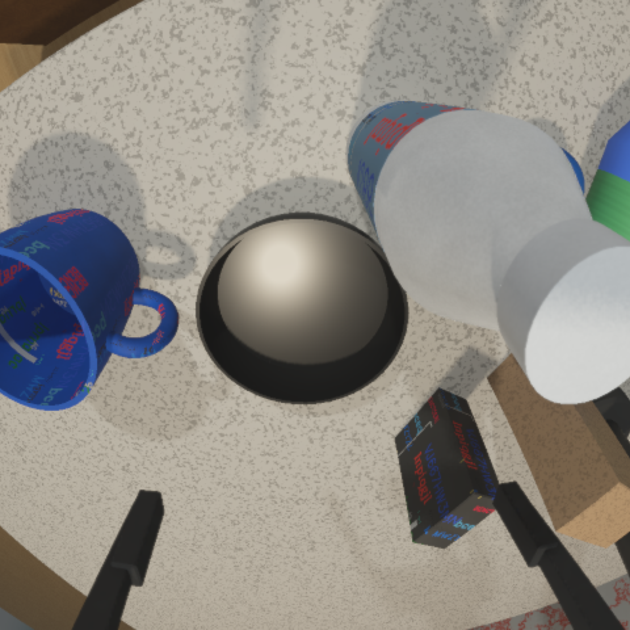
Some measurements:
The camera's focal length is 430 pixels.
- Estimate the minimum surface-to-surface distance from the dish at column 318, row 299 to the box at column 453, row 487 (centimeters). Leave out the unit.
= 6.0
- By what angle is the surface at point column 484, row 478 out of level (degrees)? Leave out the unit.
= 90
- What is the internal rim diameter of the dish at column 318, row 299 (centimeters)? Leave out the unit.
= 11.0
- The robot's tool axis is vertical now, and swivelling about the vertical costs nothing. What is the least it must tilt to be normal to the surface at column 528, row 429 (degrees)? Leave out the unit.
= 90
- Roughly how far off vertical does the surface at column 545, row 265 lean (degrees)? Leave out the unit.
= 0
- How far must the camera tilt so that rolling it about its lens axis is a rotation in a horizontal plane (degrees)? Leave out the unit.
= 30
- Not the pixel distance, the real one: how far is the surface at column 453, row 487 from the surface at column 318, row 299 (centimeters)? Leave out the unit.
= 13.6
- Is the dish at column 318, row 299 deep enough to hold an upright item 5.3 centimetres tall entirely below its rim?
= No
